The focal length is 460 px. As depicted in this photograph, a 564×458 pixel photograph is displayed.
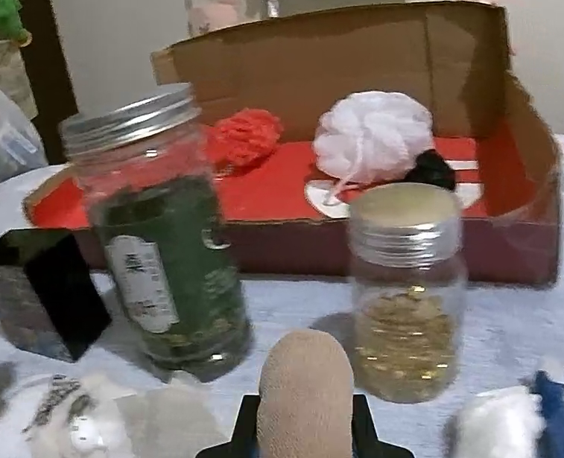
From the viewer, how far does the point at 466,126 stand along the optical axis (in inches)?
16.77

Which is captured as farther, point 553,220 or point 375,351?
point 553,220

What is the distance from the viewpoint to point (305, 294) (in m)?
0.248

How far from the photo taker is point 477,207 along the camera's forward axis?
0.986ft

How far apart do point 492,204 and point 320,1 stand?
112.5 cm

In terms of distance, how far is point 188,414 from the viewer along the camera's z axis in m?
0.167

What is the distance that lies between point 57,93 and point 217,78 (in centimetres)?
132.8

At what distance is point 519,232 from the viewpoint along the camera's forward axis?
0.648 feet

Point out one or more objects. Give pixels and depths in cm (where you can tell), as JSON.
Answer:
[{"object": "white wad", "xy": [498, 451], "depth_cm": 11.8}, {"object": "white mesh puff", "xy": [372, 131]}, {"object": "green-filled jar", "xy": [174, 243], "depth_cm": 17.5}, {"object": "tan knitted roll", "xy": [306, 436], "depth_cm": 8.6}]

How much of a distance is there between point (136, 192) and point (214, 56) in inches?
14.42

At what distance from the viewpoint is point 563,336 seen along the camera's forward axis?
180 millimetres

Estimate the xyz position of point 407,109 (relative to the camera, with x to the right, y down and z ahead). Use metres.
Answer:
(0.096, -0.095, 0.345)

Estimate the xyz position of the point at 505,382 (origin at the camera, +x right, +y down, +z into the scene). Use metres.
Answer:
(0.092, 0.061, 0.165)

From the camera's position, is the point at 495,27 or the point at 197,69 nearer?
the point at 495,27

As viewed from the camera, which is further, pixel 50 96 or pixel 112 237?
pixel 50 96

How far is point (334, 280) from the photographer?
9.97 inches

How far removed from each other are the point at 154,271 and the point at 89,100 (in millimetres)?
1684

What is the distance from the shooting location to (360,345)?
0.176m
